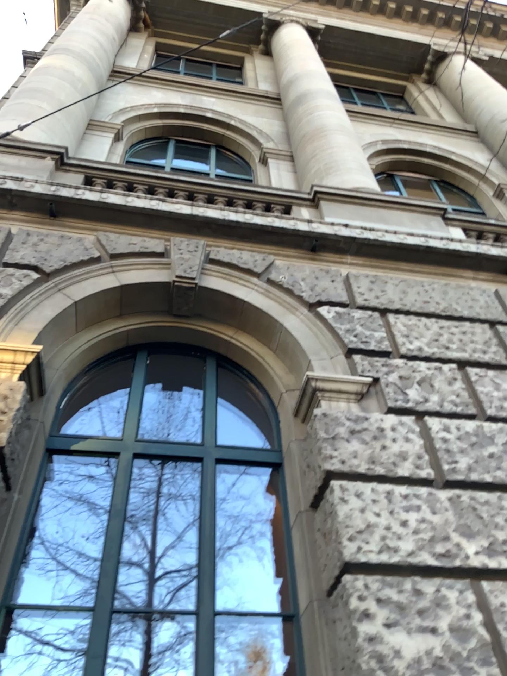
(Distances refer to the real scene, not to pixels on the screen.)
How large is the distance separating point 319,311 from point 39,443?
6.88ft

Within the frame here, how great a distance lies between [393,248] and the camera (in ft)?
15.8

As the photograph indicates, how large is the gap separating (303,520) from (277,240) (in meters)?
2.40

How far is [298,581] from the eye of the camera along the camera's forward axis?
3.09 metres

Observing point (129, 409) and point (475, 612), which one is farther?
point (129, 409)

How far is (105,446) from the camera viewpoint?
363 cm

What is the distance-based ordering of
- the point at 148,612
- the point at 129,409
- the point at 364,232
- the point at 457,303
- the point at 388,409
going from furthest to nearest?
the point at 364,232 → the point at 457,303 → the point at 129,409 → the point at 388,409 → the point at 148,612

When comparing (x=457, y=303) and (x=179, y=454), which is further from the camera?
(x=457, y=303)

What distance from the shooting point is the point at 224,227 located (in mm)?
4668

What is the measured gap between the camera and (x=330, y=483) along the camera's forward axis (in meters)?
3.01

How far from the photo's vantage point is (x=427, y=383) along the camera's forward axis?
3693 millimetres

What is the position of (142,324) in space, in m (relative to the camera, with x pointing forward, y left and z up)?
(4.20, 0.83, 0.05)

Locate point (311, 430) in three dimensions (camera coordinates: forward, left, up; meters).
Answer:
(3.39, -0.36, -0.60)

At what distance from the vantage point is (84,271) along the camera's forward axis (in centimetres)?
398

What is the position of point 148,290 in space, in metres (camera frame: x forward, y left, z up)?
(4.23, 0.79, 0.31)

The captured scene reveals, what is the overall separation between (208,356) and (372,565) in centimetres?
226

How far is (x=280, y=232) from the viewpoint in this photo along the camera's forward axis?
187 inches

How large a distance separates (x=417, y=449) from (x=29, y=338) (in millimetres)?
2480

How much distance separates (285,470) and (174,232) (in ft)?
6.95

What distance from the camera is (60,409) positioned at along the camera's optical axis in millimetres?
4039

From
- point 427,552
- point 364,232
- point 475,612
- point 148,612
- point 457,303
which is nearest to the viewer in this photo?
point 475,612

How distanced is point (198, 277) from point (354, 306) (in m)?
1.20

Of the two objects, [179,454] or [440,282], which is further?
[440,282]
